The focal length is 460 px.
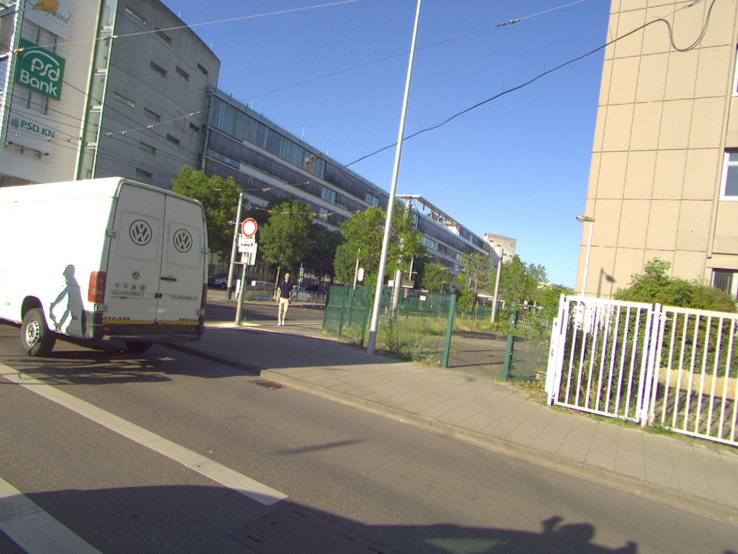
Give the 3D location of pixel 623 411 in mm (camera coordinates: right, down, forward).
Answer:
(4775, 2434, 8769)

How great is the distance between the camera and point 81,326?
5.75 metres

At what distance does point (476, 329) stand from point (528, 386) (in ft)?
64.8

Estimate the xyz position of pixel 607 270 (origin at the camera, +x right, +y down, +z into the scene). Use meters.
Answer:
(11.76, -0.29, 23.22)

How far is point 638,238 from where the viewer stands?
22.8 metres

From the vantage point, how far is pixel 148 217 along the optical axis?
6072 mm

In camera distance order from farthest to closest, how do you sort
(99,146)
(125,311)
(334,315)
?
(99,146) → (334,315) → (125,311)

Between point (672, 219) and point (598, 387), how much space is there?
55.5 ft

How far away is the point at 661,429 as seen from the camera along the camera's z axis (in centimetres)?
742

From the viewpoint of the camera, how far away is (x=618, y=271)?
2303 cm

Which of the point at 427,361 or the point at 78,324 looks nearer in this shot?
the point at 78,324

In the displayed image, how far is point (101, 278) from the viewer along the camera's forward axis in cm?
564

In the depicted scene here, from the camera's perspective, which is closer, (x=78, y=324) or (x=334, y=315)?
(x=78, y=324)

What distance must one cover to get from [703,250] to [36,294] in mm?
25181

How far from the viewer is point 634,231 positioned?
22.9 m

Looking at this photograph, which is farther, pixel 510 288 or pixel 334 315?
pixel 510 288

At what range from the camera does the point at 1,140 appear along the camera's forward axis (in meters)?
35.9

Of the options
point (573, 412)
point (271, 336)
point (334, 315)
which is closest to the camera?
point (573, 412)

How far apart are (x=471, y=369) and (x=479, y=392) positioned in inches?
110

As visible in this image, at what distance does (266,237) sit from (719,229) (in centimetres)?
3008

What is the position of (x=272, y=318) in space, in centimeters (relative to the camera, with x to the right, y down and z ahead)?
(-431, 180, 2002)

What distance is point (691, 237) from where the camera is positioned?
2183 cm

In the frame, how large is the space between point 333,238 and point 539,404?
5890cm
